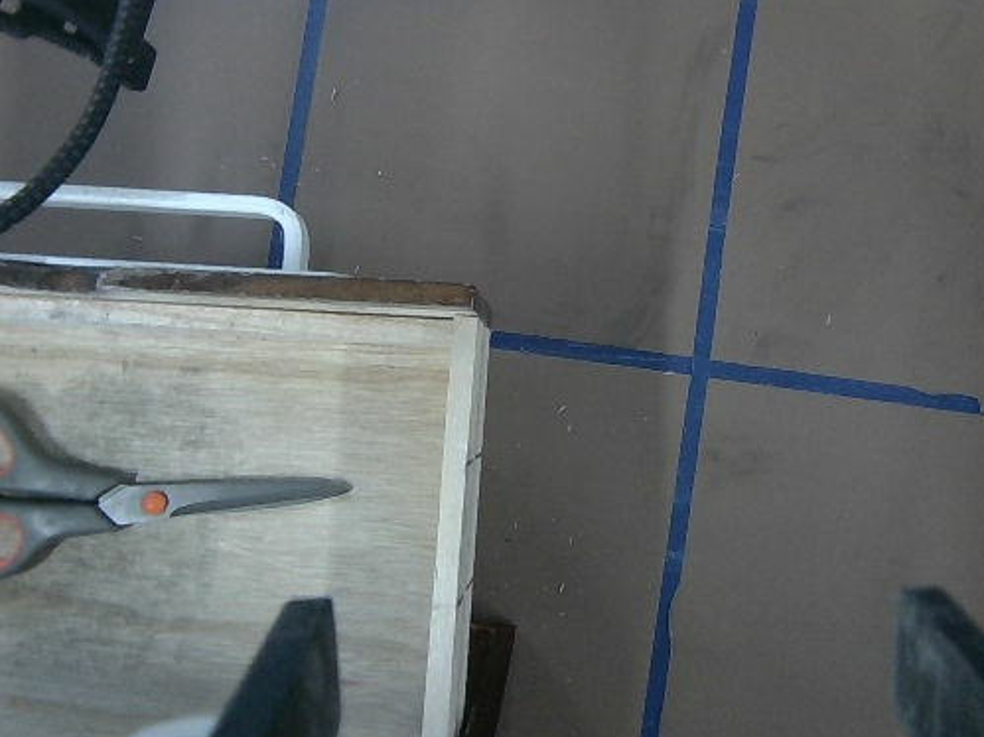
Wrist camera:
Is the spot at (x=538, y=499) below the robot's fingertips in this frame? No.
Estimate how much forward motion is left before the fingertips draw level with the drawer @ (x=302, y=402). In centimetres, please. 23.5 cm.
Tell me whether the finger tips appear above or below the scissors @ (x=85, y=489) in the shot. Below.
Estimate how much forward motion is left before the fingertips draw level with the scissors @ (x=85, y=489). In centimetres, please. 22.1 cm.
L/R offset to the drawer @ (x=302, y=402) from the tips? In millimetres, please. Left 117 mm.
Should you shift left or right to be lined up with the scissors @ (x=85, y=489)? Left.
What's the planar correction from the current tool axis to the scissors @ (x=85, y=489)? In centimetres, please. Left 20.7 cm; down 5.3 cm.
